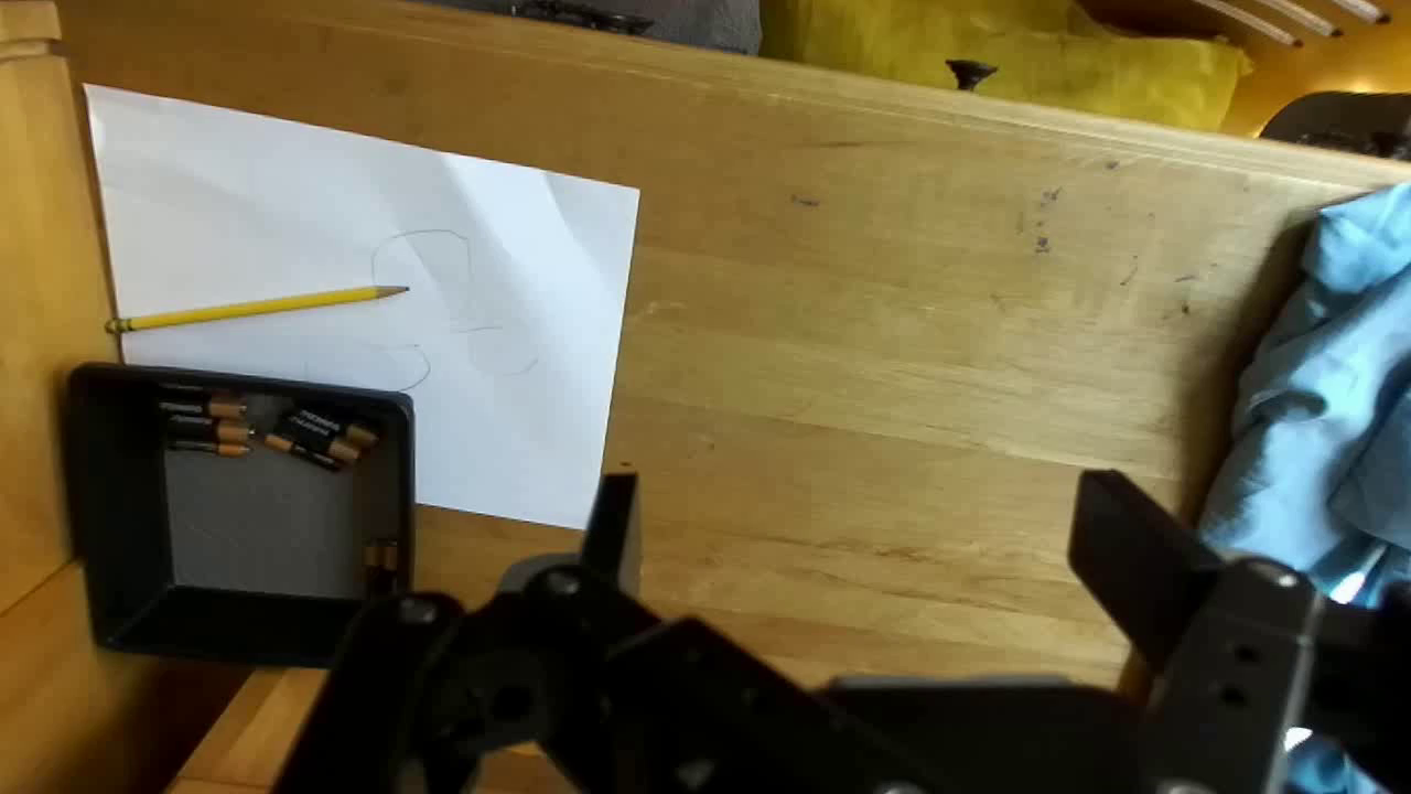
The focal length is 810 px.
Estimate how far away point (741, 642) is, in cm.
56.3
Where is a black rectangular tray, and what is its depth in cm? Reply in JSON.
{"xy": [248, 621], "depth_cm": 53.0}
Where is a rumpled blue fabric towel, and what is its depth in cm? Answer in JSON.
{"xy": [1300, 464], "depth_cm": 46.7}
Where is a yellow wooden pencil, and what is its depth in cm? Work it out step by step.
Pixel: (254, 309)
Endpoints: (107, 327), (407, 289)
Size in pixels = sqrt((407 - 107)^2 + (327 - 289)^2) = 302 px
Real size ≈ 17.7 cm
Depth = focal length * real size / size in pixels = 810 * 17.7 / 302 = 47.5 cm
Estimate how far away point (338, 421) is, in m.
0.489
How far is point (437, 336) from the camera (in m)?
0.473
